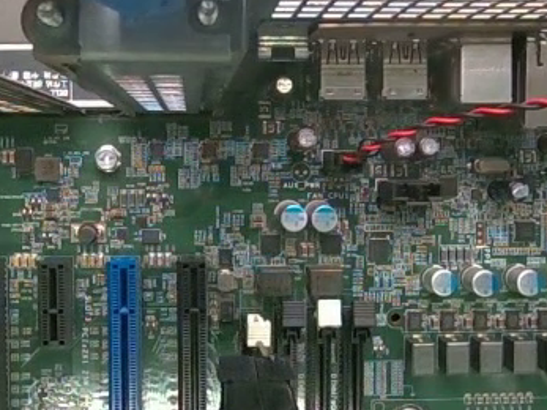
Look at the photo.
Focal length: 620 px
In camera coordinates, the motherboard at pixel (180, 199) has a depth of 0.188 m.
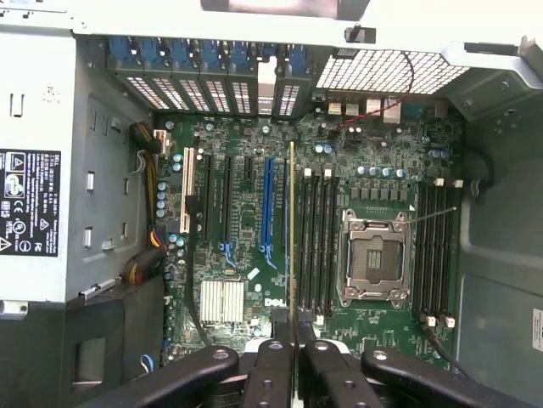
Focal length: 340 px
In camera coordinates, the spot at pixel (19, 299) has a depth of 0.201 m.
